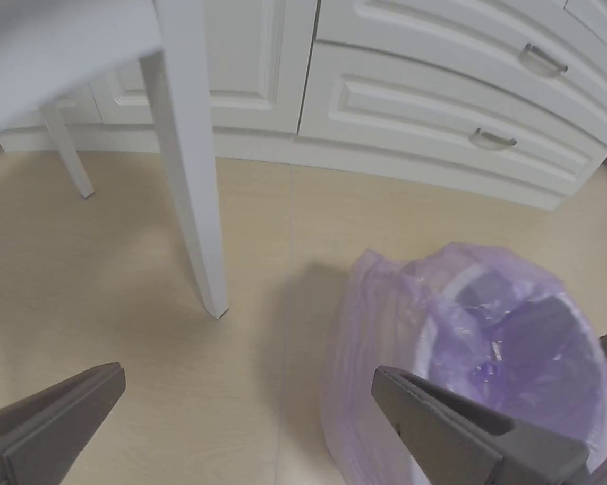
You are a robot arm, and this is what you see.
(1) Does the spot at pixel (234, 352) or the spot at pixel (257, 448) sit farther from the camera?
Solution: the spot at pixel (234, 352)
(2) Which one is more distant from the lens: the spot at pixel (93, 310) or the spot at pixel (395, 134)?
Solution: the spot at pixel (395, 134)
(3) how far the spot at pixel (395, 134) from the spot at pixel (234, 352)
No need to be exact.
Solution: 0.47 metres
